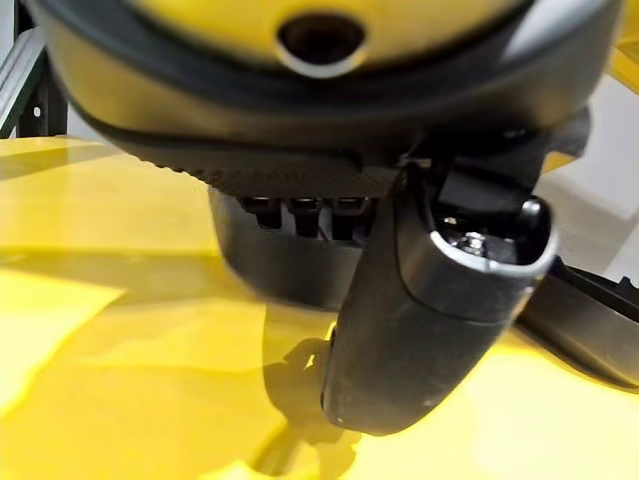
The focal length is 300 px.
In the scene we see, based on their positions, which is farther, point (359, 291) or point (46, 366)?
point (46, 366)

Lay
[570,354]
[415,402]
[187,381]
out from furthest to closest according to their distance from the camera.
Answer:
[570,354]
[187,381]
[415,402]

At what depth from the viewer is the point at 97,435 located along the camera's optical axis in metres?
0.088

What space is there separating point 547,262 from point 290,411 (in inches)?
3.37

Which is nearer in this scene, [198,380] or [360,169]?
[360,169]

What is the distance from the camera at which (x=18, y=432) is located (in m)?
0.086

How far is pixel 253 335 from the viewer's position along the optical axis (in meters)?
0.125

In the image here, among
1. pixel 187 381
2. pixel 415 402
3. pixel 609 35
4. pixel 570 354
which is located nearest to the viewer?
pixel 609 35

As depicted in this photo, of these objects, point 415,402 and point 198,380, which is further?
point 198,380

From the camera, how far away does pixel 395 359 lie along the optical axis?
0.070 meters

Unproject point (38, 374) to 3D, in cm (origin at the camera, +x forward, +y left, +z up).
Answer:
(10.3, 9.9, -3.9)

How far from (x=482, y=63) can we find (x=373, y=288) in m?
0.044

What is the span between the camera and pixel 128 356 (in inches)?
4.35

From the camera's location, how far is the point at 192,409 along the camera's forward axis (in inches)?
3.83

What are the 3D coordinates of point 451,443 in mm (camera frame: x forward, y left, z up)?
(103, -40, -62)

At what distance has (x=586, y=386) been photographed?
166 mm

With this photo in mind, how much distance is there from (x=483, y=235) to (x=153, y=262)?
15.9cm

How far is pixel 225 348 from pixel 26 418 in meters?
0.058

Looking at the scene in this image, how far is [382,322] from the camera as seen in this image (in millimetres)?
68

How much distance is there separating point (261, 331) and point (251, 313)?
0.044 ft

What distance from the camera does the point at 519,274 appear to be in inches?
2.13

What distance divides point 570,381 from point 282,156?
0.638ft

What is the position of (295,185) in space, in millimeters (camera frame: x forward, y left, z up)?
(79, 9, 18)
